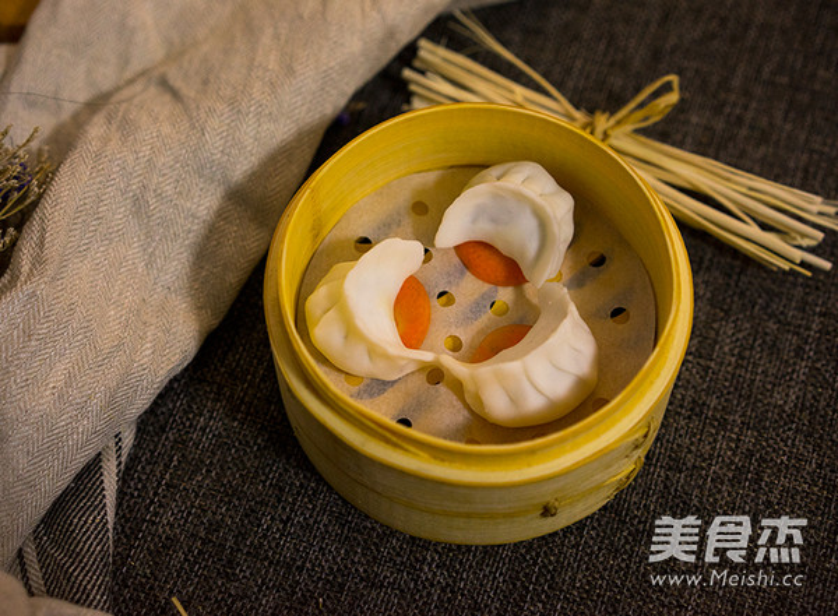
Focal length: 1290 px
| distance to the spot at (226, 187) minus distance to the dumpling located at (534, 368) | 8.2 centimeters |
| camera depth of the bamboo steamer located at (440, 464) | 48.4 centimeters |
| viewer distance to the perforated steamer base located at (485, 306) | 56.0 centimeters |
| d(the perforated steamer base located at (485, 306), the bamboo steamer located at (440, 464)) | 9.9 centimeters |
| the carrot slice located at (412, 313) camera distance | 54.9 centimeters |
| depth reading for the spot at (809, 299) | 61.1 centimeters |
